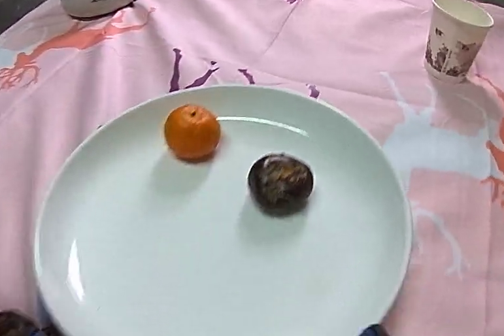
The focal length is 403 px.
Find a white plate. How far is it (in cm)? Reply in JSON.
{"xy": [146, 317], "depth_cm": 24.7}
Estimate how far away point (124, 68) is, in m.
0.438
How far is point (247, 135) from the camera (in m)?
0.327
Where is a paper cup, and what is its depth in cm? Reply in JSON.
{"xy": [458, 37], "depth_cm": 31.4}
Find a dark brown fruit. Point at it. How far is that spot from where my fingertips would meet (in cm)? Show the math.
Where the fingertips would meet: at (209, 332), depth ≈ 12.9 cm
Dark brown fruit: at (280, 183), depth ≈ 26.7 cm
Ahead = object depth − fingertip depth = 26.7 − 12.9 = 13.8 cm
Right of the fingertips ≈ 4.9 cm
Down from the fingertips ≈ -6.2 cm
Total distance = √(ahead² + right² + down²) = √(13.8² + 4.9² + (-6.2)²) = 15.9 cm
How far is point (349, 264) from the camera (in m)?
0.248
